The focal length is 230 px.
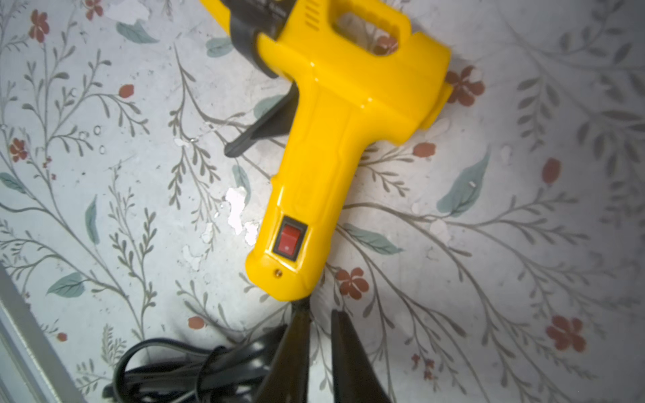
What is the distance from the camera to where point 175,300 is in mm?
133

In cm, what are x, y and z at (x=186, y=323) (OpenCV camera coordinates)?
(-7.8, 6.9, 13.2)

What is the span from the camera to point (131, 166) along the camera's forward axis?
137 millimetres

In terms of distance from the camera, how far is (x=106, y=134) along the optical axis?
14.1 centimetres

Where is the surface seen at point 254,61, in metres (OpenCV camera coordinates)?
(-0.026, -0.051, 0.090)

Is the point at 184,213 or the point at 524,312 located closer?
the point at 524,312

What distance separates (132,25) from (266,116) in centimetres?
11.4

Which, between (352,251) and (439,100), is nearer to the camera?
(439,100)

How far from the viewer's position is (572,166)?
0.304 feet

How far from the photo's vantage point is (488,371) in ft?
0.328

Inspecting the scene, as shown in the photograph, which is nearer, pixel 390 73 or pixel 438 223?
pixel 390 73

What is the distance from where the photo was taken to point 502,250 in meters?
0.098

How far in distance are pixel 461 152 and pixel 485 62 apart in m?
0.037

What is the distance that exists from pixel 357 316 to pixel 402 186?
0.063 m

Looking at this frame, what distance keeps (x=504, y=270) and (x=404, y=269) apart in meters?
0.041

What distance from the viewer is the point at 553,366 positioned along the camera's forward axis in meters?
0.095

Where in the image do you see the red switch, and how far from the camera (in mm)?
(290, 239), 90 mm

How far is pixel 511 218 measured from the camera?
9.7 cm
